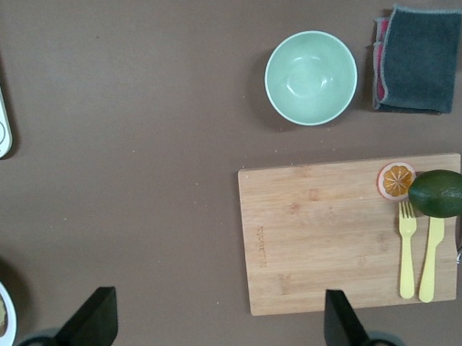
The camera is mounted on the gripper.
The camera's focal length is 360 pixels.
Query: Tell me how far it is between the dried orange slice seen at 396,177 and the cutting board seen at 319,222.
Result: 13.1 cm.
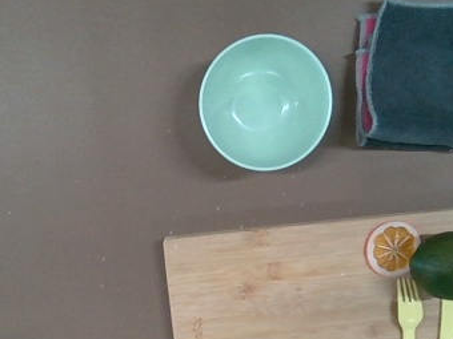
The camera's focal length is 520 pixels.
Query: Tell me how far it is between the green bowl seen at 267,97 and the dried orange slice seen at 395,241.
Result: 19.3 cm.
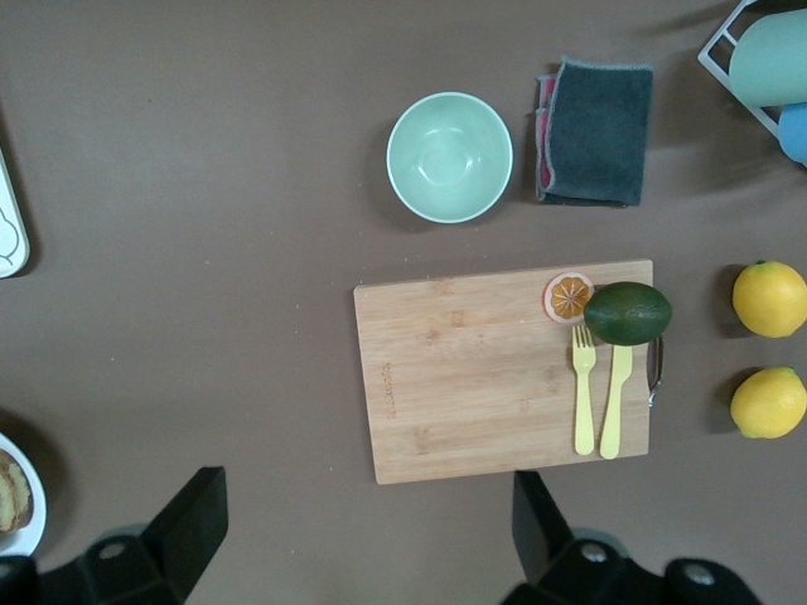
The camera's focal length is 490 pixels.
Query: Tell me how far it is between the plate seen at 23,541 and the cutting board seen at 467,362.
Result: 54.8 cm.
